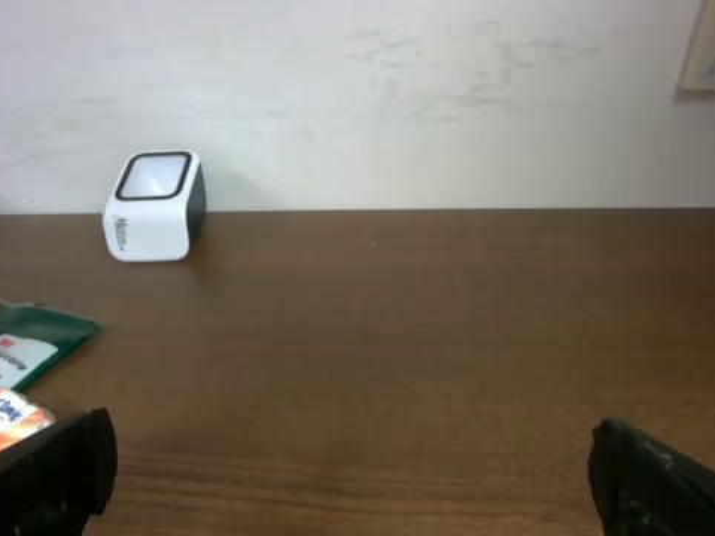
<question>What is the remaining forward travel for the fingers to reach the packet near x=2, y=419?</question>
<answer>0.159 m</answer>
<question>distance left right from fingers to the packet near x=2, y=419?</question>
<answer>Left 0.212 m</answer>
